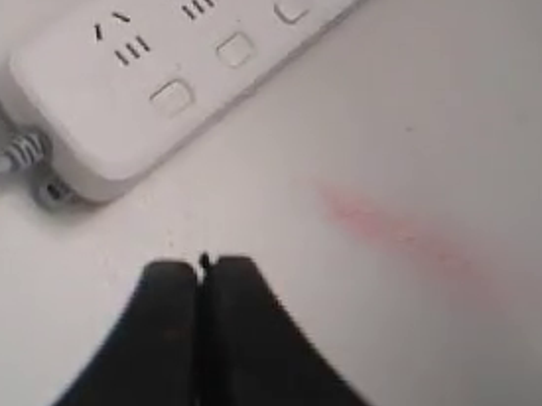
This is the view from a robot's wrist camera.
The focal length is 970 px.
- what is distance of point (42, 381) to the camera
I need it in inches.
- About 13.8 inches from the camera.
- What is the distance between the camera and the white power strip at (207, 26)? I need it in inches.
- The camera is 16.6 inches from the white power strip at (207, 26).
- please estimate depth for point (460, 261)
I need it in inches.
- Somewhere near 18.7 inches.
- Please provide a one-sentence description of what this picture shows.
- A dark gripper is positioned above a white surface that bears a reddish smear, with part of a white power strip visible at the upper left.
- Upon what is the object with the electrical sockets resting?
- A white surface
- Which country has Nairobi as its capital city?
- Kenya
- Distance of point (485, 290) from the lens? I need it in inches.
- Maybe 18.7 inches.
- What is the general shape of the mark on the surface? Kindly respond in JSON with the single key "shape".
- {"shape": "elongated streak"}
